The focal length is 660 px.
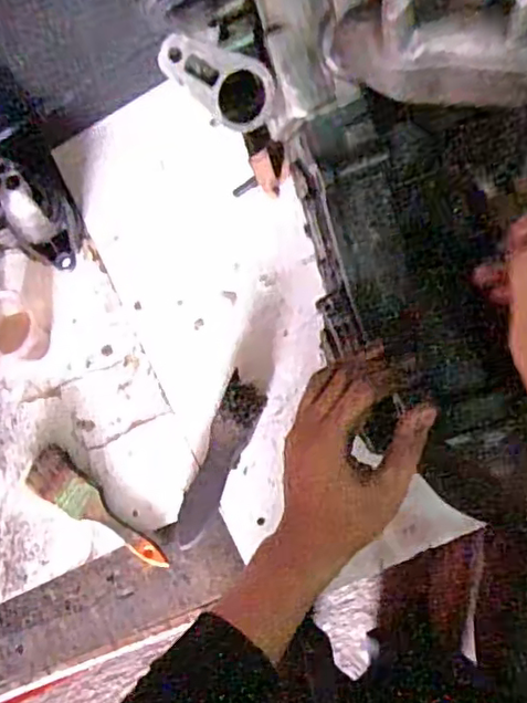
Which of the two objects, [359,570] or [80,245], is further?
[80,245]

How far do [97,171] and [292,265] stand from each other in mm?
238

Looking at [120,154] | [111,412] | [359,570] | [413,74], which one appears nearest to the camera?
[413,74]

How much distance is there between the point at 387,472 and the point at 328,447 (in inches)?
1.68

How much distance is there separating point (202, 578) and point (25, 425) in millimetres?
259

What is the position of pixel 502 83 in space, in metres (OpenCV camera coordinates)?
(0.120, -0.133, 0.418)

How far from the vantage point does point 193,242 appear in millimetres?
744

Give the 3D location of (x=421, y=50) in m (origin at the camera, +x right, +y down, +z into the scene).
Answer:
(0.078, -0.152, 0.420)

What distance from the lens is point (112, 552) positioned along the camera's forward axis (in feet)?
2.203

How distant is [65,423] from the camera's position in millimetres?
706

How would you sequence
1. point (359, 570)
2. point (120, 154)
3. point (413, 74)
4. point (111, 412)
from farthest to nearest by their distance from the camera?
1. point (120, 154)
2. point (111, 412)
3. point (359, 570)
4. point (413, 74)

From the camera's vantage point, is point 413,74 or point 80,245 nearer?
point 413,74

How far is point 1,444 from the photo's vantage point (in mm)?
700

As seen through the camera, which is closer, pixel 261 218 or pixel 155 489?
pixel 155 489

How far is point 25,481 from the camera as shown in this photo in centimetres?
68.2

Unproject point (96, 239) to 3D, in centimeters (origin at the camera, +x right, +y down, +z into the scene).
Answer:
(-18.5, -11.5, 74.1)

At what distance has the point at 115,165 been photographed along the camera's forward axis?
77.6cm

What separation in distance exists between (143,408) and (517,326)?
1.386 feet

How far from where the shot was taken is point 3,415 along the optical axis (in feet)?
2.307

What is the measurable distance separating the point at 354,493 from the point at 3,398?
443 millimetres

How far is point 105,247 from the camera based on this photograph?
2.427ft

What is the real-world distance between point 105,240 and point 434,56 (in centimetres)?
41.3

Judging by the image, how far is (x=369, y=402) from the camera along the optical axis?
0.441 metres
